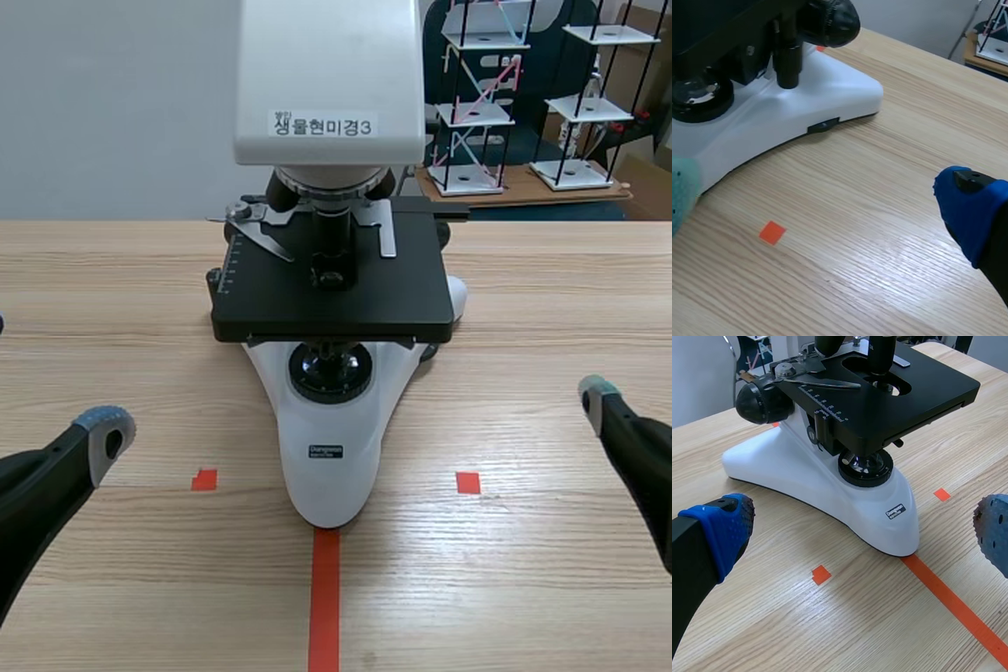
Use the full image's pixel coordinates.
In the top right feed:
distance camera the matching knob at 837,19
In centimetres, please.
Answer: 29.8
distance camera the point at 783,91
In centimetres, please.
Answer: 33.5
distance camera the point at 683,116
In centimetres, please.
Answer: 27.5
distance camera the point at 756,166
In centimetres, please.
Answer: 35.1
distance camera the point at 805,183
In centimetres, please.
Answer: 34.6
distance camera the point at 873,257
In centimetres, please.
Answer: 30.6
